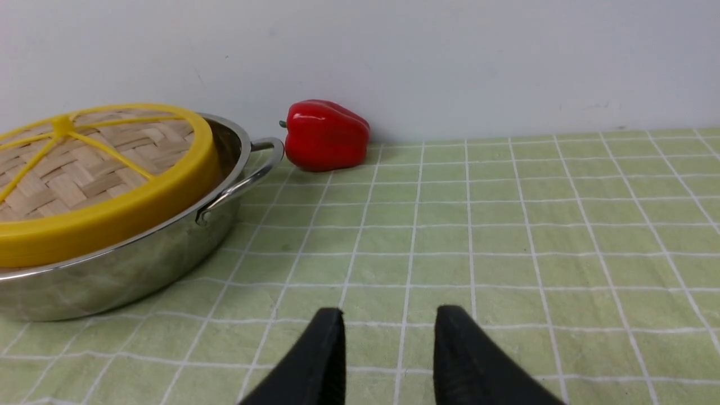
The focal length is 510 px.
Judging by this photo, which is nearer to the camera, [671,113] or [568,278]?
[568,278]

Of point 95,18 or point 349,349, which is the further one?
point 95,18

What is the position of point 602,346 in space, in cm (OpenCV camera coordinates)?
(12.9, 7.4, 27.2)

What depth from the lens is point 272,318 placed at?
1.037 ft

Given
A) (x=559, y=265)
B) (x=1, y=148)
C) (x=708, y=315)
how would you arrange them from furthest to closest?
(x=1, y=148) > (x=559, y=265) > (x=708, y=315)

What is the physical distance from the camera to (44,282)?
0.924 ft

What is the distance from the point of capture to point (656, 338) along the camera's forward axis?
273 mm

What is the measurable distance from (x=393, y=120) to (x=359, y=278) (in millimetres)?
221

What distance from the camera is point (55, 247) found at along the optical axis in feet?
0.943

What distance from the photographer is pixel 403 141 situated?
520 millimetres

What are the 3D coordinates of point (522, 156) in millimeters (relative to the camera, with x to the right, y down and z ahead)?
(147, -47, 464)

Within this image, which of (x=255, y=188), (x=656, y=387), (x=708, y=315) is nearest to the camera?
(x=656, y=387)

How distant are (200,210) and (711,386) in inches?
11.59

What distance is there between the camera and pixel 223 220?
370mm

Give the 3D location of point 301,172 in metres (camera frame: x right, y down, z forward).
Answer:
(-0.056, -0.034, 0.483)

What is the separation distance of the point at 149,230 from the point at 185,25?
26.5 centimetres

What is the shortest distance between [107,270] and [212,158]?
0.105 m

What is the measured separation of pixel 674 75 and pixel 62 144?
0.505 meters

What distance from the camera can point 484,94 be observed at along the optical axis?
19.02 inches

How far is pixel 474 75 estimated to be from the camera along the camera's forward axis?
47.3 cm

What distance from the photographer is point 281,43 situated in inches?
18.91

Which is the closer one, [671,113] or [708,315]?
[708,315]

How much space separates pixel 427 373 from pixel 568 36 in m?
0.327
